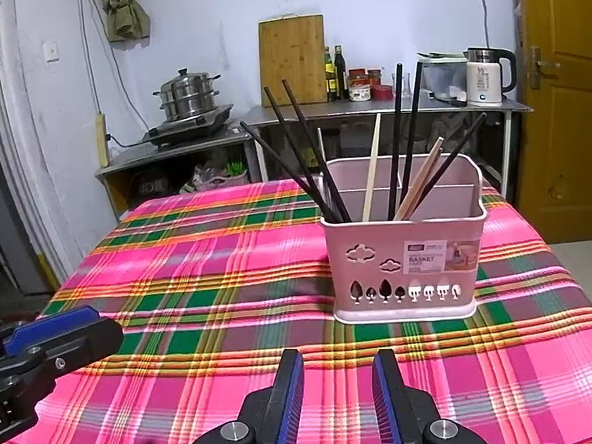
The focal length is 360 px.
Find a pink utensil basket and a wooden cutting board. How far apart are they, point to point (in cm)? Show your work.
Pink utensil basket: at (413, 270), depth ≈ 33.0 cm
Wooden cutting board: at (289, 43), depth ≈ 144.9 cm
Difference across the image ≈ 110.0 cm
Depth difference = 144.9 - 33.0 = 111.9 cm
Straight-line distance = √(difference across the image² + depth difference²) = √(110.0² + 111.9²) = 156.9 cm
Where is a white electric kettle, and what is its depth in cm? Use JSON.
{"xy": [485, 75], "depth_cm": 115.4}
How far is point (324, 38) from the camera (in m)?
1.473
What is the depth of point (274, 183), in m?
0.741
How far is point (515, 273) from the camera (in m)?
0.395
